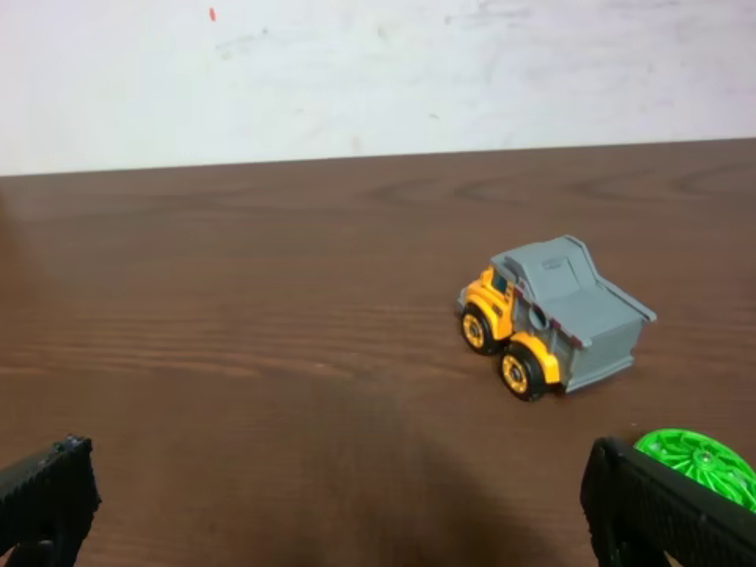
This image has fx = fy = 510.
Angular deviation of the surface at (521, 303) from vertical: 3 degrees
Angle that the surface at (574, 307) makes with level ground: 8 degrees
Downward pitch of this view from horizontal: 37 degrees
